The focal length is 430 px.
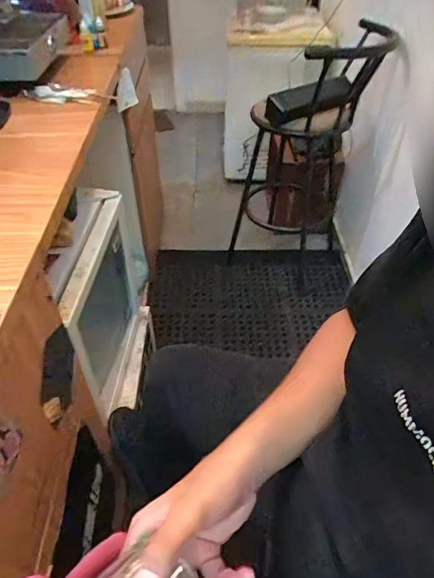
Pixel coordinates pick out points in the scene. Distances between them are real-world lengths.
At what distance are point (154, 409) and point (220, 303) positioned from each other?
29.29 inches

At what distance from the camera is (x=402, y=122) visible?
1.374 m

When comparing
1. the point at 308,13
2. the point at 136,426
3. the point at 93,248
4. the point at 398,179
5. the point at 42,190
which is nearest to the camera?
the point at 42,190

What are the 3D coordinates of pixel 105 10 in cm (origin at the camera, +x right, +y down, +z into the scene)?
(-32.4, -81.0, 123.8)

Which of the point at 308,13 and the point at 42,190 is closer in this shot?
the point at 42,190

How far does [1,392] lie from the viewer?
0.545 m

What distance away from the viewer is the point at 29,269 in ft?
1.966

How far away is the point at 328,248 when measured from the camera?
1991 mm

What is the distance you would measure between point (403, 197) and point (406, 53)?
43.9cm

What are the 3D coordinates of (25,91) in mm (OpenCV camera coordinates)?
(-453, -467, 1005)

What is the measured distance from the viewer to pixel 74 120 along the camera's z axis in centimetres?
95.5

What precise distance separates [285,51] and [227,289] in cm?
122.1

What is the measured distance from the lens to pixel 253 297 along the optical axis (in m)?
1.870

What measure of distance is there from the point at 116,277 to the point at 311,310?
2.671 ft

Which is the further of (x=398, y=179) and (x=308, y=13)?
(x=308, y=13)

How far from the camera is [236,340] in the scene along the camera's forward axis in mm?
1698

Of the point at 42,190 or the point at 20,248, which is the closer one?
the point at 20,248

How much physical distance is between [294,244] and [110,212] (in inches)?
44.90

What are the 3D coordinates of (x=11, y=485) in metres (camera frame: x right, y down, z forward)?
(-0.264, 0.253, 0.548)

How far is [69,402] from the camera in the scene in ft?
2.729

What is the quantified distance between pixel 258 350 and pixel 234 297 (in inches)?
11.75

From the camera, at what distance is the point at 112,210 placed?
1.043 m

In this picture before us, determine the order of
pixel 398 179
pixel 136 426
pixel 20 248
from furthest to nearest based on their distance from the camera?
pixel 398 179 > pixel 136 426 > pixel 20 248
